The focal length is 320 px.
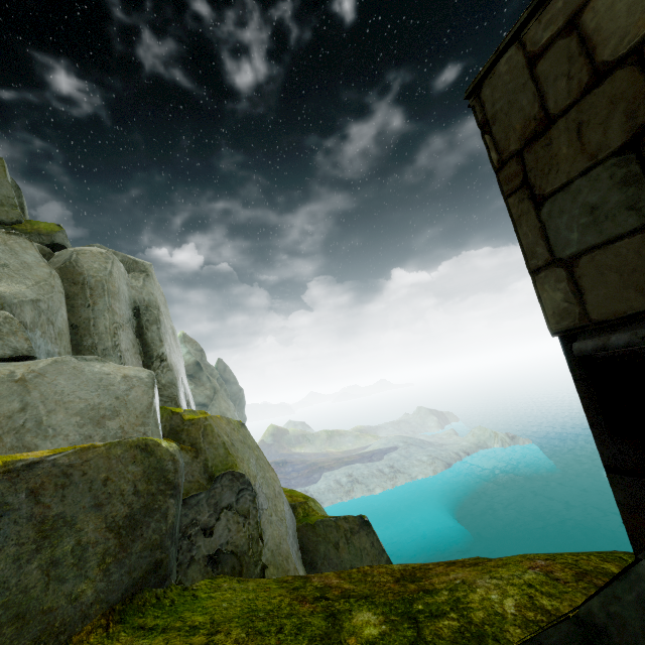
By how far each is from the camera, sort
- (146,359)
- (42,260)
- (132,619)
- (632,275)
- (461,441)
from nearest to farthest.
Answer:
(632,275), (132,619), (42,260), (146,359), (461,441)

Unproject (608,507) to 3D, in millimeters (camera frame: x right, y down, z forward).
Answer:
(42497, 27507, 47969)

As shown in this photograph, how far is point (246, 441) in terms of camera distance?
40.1 feet

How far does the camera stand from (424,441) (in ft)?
218

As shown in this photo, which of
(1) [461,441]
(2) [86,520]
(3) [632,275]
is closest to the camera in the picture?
(3) [632,275]

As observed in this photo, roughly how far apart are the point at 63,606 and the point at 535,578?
118 inches

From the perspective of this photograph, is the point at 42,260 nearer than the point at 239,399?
Yes

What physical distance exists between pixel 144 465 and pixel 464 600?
2.51m

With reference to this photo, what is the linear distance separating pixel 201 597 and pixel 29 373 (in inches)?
224

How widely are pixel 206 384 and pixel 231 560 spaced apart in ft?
179

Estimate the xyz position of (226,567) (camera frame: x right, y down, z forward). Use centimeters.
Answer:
(-266, 678, 891)

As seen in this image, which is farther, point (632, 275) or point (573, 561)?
point (573, 561)

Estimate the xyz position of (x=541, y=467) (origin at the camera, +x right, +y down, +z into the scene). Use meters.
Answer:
(38.21, 25.21, 56.22)

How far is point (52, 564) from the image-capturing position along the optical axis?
1.94m

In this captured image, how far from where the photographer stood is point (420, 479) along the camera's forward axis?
2040 inches

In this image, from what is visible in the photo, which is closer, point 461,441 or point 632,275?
point 632,275

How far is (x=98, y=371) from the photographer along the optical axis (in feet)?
21.6

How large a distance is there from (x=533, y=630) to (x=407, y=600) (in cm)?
75

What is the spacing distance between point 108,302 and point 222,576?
1140cm

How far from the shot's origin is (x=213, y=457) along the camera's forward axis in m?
10.1

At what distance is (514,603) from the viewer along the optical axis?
1990 millimetres

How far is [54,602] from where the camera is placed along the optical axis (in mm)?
1867

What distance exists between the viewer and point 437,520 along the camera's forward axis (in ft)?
133
